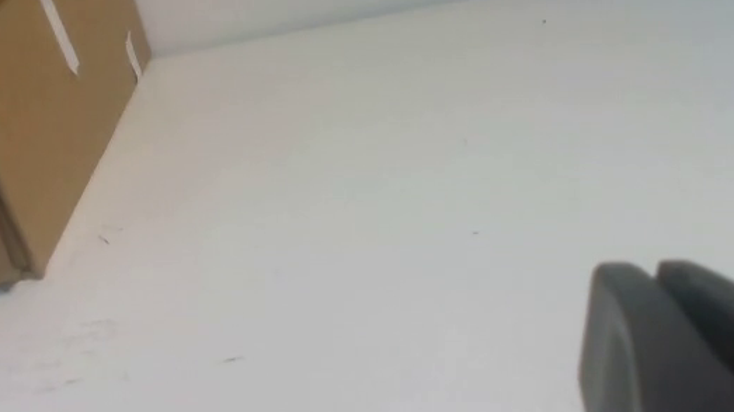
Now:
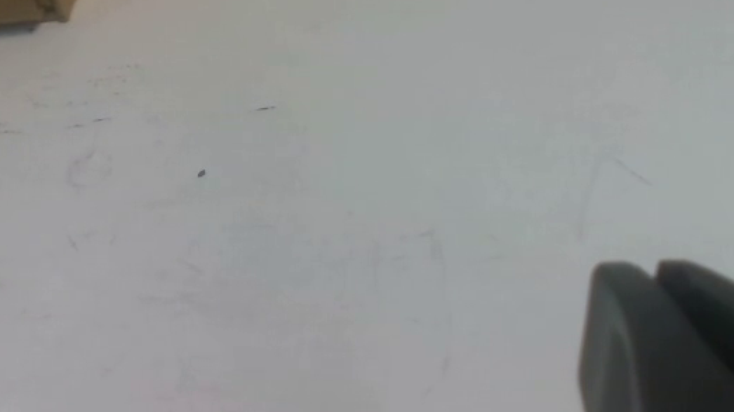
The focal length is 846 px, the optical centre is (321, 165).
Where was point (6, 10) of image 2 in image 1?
out of view
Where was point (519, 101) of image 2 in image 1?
[472, 339]
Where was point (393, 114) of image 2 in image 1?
[354, 358]
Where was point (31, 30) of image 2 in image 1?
[7, 290]
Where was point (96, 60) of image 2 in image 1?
[68, 317]
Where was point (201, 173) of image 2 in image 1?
out of view
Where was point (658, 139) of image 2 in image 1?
hidden
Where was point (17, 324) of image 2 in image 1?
out of view
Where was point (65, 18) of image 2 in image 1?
[40, 276]
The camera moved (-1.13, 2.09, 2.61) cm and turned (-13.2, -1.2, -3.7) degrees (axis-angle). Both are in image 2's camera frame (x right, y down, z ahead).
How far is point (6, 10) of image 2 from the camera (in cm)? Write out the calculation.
Match in image 1: out of view, so can't triangulate
Depth by eye ~ 46.8 cm
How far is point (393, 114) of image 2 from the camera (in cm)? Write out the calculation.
Match in image 1: (354, 358)
Lens distortion: small
With the camera's turn undone = (354, 358) rotated by (13.2, 1.2, 3.7) degrees = (365, 162)
Disparity in y = 162 - 114 = 48 px
Pixels from centre = 162 - 165 = -3 px
Depth = (focal length * move down - pixels from centre * move ahead) / disparity = (846 * 2.09 - (-3) * 2.61) / 48 = (1768.14 - (-7.83)) / 48 = 1775.97 / 48 = 37.0 cm
